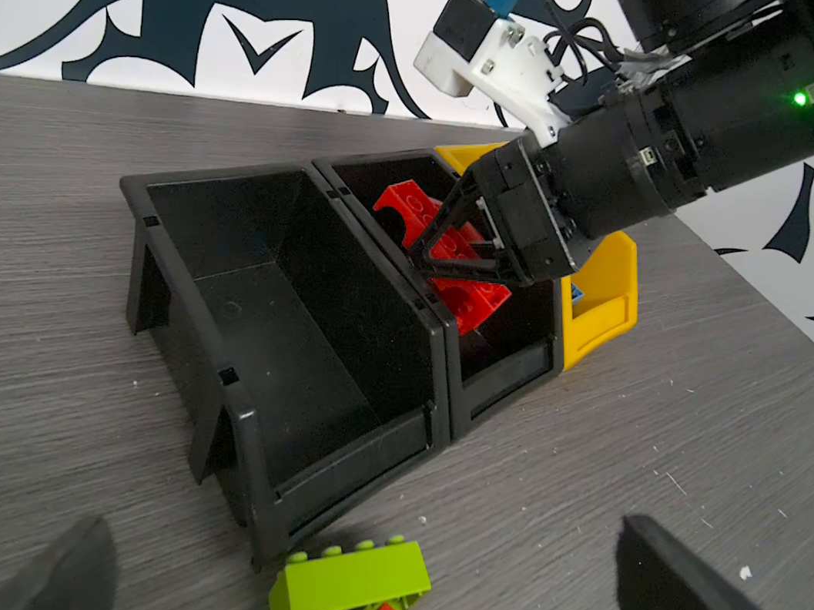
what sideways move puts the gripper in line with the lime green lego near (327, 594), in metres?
0.011 m left.
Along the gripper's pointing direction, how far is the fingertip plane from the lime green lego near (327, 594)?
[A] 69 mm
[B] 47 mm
[A] 69 mm
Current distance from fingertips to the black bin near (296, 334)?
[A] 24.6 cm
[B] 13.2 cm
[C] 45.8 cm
[A] 24.6 cm
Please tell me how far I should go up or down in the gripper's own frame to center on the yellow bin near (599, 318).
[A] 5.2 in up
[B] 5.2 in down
[B] 5.2 in down
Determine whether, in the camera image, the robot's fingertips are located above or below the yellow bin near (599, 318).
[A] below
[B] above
[A] below
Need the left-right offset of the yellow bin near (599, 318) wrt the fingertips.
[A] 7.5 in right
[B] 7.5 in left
[A] 7.5 in right
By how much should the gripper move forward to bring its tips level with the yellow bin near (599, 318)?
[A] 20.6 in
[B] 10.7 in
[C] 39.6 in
[B] 10.7 in
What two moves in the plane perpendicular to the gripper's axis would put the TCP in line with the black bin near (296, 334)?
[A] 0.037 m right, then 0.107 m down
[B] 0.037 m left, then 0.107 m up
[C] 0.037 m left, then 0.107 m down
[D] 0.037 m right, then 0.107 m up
[C] 0.037 m left, then 0.107 m down
